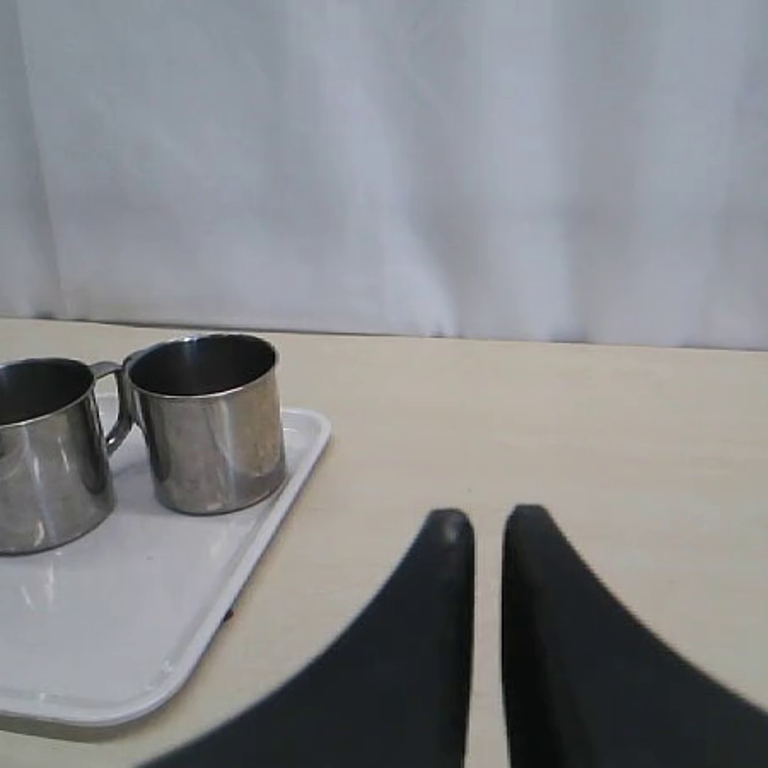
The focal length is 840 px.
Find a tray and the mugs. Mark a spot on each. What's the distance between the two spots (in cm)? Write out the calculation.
Tray: at (104, 632), depth ≈ 41.8 cm
Mugs: at (19, 451), depth ≈ 44.3 cm
Offset across the image ≈ 10.3 cm
Depth offset = 44.3 - 41.8 = 2.5 cm
Distance = sqrt(offset across the image^2 + depth offset^2) = sqrt(10.3^2 + 2.5^2) = 10.6 cm
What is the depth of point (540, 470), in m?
0.558
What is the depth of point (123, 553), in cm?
47.1
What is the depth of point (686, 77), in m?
0.635
